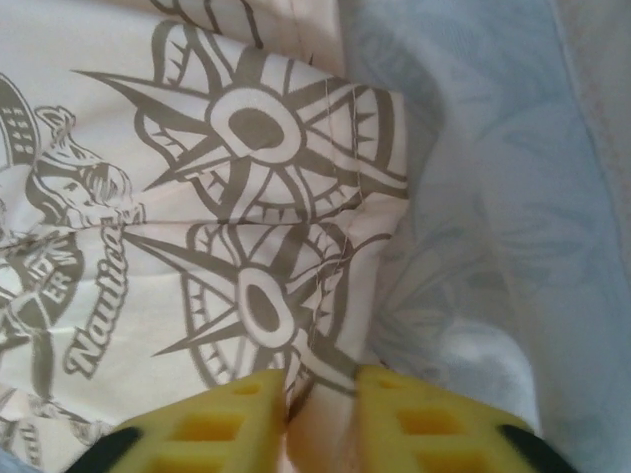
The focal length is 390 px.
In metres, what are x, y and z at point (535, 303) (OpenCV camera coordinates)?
(0.058, 0.018, 0.102)

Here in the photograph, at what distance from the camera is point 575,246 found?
94 mm

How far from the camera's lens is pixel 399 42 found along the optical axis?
0.311 feet

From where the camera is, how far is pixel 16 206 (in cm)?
14.1

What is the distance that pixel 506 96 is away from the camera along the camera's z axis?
0.294ft

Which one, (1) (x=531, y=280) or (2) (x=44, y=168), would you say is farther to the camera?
(2) (x=44, y=168)

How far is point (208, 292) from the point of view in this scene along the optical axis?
12.3 cm

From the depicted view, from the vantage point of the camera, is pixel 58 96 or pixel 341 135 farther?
pixel 58 96

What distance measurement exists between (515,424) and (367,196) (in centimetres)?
6.2

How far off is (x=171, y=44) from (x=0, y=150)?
0.09 metres

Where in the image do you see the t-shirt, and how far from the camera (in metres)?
[194, 197], 0.121 metres

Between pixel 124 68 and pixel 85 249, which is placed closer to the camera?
pixel 124 68

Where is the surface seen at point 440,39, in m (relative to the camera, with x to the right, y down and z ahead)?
(0.029, -0.046, 0.091)

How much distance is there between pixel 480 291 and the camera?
0.349 feet

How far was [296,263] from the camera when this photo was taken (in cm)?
11.4

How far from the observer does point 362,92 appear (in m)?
0.10

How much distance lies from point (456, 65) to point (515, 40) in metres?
0.01

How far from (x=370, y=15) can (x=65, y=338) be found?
5.82 inches
